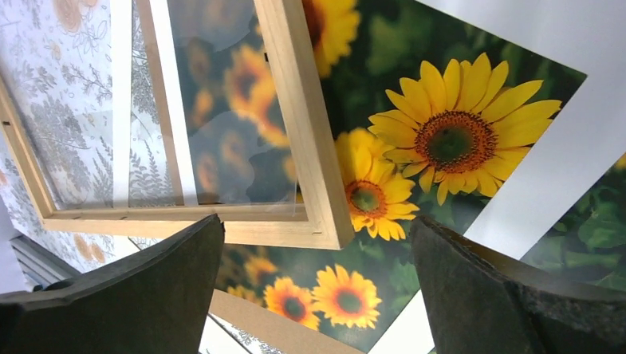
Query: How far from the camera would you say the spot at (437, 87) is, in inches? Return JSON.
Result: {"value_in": 5.8}
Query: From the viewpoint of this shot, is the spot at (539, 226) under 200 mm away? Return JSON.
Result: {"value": true}
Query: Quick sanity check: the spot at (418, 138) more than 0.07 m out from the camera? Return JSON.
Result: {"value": true}
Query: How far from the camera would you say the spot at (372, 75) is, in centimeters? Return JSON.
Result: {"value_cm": 16.1}
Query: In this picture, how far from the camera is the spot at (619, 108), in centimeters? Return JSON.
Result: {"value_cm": 11.7}
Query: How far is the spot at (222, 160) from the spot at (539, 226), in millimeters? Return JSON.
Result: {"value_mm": 188}
